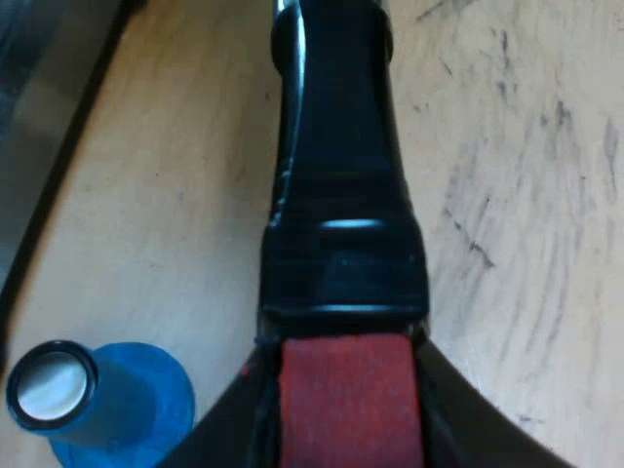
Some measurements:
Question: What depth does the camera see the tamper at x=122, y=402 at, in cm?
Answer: 17.5

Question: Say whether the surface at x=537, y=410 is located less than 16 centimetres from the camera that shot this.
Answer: no

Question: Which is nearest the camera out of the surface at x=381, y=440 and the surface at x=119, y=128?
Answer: surface at x=381, y=440

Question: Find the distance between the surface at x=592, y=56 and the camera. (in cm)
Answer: 28.1

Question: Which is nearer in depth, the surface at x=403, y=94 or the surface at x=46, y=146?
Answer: surface at x=46, y=146

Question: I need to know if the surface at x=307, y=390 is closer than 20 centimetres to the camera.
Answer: yes

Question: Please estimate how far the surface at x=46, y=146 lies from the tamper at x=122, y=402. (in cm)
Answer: 11.0

